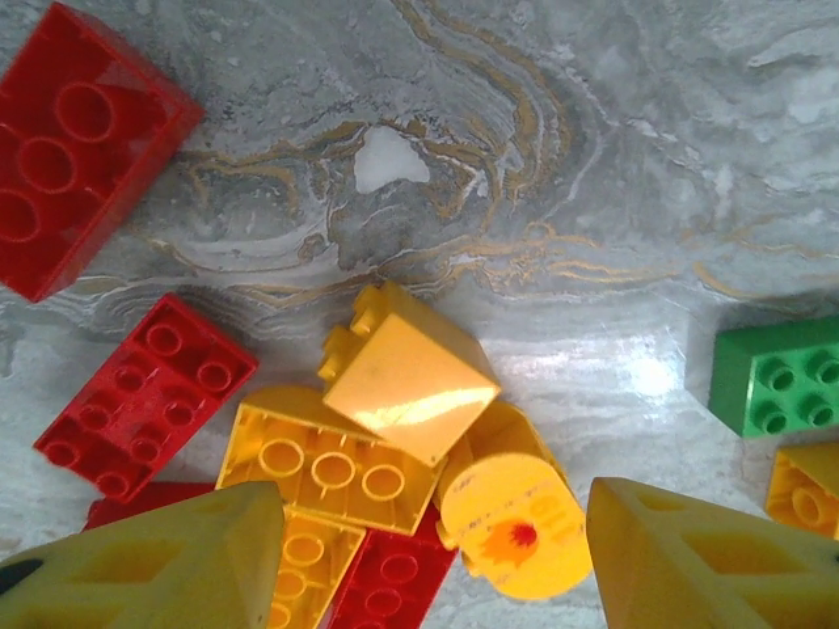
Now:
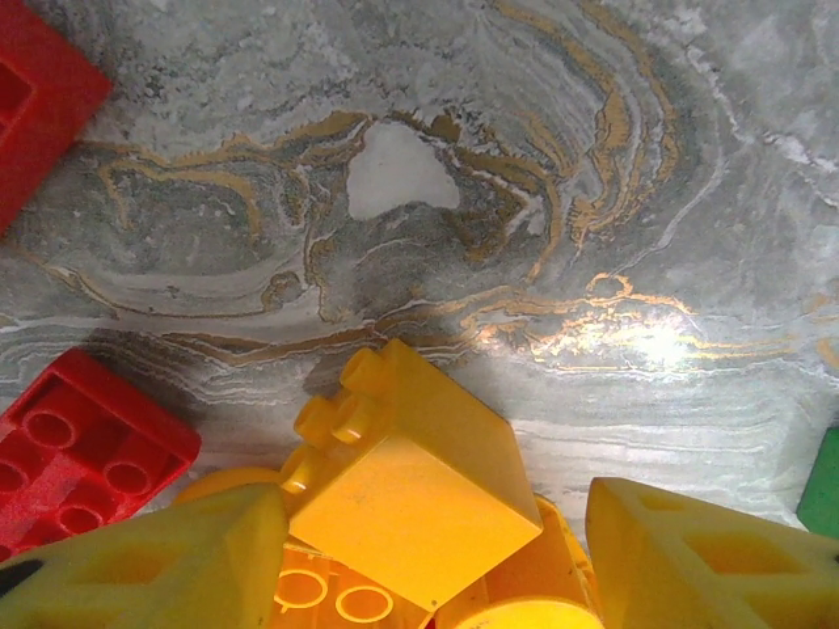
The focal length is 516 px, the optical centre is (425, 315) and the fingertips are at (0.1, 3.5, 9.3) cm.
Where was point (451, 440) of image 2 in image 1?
[434, 330]
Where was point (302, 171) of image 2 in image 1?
[324, 162]
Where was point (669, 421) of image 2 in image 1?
[598, 334]
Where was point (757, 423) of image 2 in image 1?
[663, 332]
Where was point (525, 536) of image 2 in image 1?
[492, 394]
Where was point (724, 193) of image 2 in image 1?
[606, 160]
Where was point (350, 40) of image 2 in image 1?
[352, 76]
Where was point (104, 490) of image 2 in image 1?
[195, 392]
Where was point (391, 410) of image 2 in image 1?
[393, 308]
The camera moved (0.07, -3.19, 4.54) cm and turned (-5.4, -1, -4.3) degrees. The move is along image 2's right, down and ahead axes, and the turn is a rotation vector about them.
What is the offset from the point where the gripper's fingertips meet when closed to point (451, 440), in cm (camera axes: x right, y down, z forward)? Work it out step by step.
Match in image 1: (434, 330)
Lens distortion: small
Corrected for the turn = (434, 330) rotated by (5.4, 1, 4.3) degrees = (444, 282)
Parallax in y = 282 - 440 = -158 px
Pixels from centre = 282 - 315 = -33 px
Depth = (focal length · move down - pixels from centre · move ahead) / parallax = (516 · (-3.19) - (-33) · 4.54) / (-158) = (-1646.04 - (-149.82)) / (-158) = -1496.22 / (-158) = 9.5 cm
Right of the camera = (x - centre x) · depth / focal length = (451 - 425) · 9.5 / 516 = 0.5 cm
Down from the camera = (y - centre y) · depth / focal length = (440 - 315) · 9.5 / 516 = 2.3 cm
Offset = (right, down, depth) - fingertips = (0.5, 2.3, 9.5) - (0.1, 3.5, 9.3) = (0.4, -1.2, 0.2) cm
Between the fingers? maybe
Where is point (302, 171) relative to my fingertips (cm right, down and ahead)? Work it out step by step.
Match in image 1: (324, 162)
Lens distortion: small
Corrected for the turn = (324, 162) rotated by (5.4, 1, 4.3) degrees = (344, 101)
Parallax in y = 101 - 171 = -70 px
Pixels from centre = 101 - 315 = -214 px
Depth = (focal length · move down - pixels from centre · move ahead) / parallax = (516 · (-3.19) - (-214) · 4.54) / (-70) = (-1646.04 - (-971.56)) / (-70) = -674.48 / (-70) = 9.6 cm
Right of the camera = (x - centre x) · depth / focal length = (302 - 425) · 9.6 / 516 = -2.3 cm
Down from the camera = (y - centre y) · depth / focal length = (171 - 315) · 9.6 / 516 = -2.7 cm
Offset = (right, down, depth) - fingertips = (-2.3, -2.7, 9.6) - (0.1, 3.5, 9.3) = (-2.4, -6.2, 0.3) cm
Between the fingers? no
